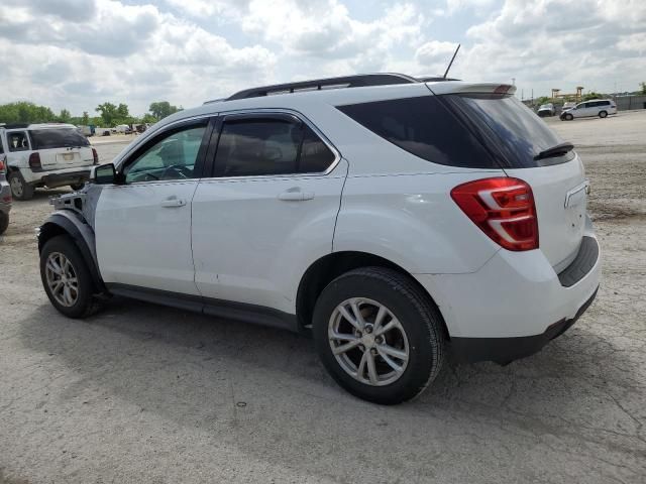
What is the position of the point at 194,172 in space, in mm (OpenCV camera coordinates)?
(-924, -496, 3957)

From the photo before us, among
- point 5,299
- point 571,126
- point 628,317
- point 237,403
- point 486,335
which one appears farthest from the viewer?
point 571,126

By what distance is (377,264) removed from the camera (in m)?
3.19

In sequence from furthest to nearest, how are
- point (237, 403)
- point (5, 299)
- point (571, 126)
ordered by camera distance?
point (571, 126)
point (5, 299)
point (237, 403)

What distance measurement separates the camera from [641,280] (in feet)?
16.2

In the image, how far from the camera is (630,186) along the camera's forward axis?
32.0 ft

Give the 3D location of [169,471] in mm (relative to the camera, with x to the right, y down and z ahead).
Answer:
(-757, 1129, 2711)

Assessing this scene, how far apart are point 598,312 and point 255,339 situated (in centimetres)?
271

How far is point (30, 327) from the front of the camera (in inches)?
190

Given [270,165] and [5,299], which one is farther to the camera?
[5,299]

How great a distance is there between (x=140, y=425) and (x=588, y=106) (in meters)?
53.7

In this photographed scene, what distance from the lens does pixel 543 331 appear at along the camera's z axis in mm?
2781

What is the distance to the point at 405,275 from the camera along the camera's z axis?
303 centimetres

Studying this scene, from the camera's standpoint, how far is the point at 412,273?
2906 mm

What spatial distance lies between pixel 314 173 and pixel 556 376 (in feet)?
6.39

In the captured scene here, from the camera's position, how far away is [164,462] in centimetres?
279

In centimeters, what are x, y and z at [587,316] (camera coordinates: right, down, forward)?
(206, 58, 429)

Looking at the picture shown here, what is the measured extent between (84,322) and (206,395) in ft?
6.74

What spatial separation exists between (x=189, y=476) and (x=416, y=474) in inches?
42.8

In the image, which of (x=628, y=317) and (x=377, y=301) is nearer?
(x=377, y=301)

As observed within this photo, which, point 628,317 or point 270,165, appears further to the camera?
point 628,317

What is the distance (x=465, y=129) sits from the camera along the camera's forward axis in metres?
2.88

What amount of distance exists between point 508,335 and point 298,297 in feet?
4.17
